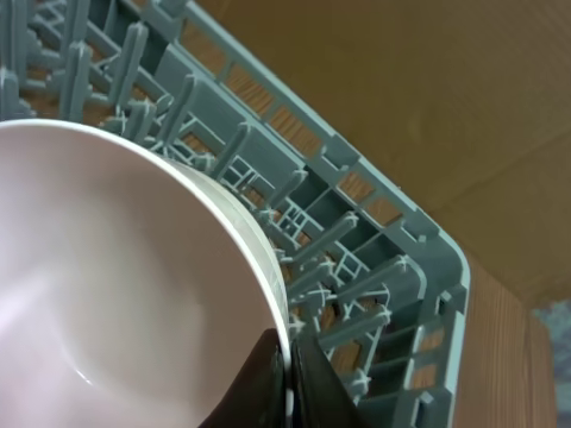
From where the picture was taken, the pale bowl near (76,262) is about 13.8 cm away.
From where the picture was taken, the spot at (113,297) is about 14.2 cm away.
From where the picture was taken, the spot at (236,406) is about 6.0 cm away.
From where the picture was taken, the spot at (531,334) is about 51.5 cm away.
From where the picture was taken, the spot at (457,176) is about 47.8 cm away.
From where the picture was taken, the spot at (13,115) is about 23.3 cm away.
